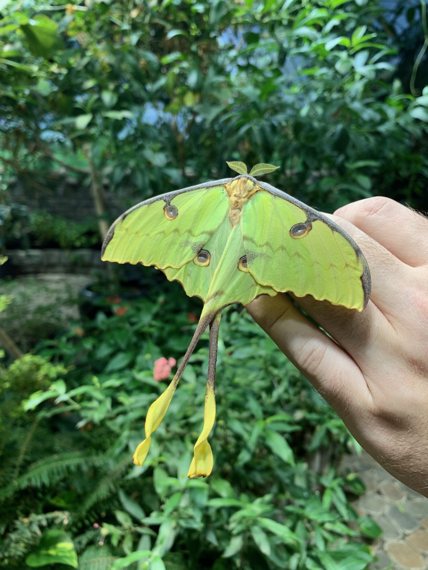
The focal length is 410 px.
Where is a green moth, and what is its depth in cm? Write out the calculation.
Pixel: (234, 262)
Edges: (134, 453), (305, 205)
Span in pixels = sqrt((305 - 134)^2 + (453 - 205)^2) = 301 px
Actual span ≈ 13.1 cm
Depth = focal length * actual span / span in pixels = 410 * 13.1 / 301 = 17.8 cm
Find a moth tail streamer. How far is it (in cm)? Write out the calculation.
Pixel: (209, 411)
Edges: (200, 476), (220, 311)
Span in pixels = sqrt((220 - 200)^2 + (476 - 311)^2) = 166 px
Actual span ≈ 6.7 cm
Depth = focal length * actual span / span in pixels = 410 * 6.7 / 166 = 16.5 cm
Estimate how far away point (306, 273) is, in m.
0.170
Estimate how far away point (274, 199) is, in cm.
17.6
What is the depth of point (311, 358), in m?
0.207
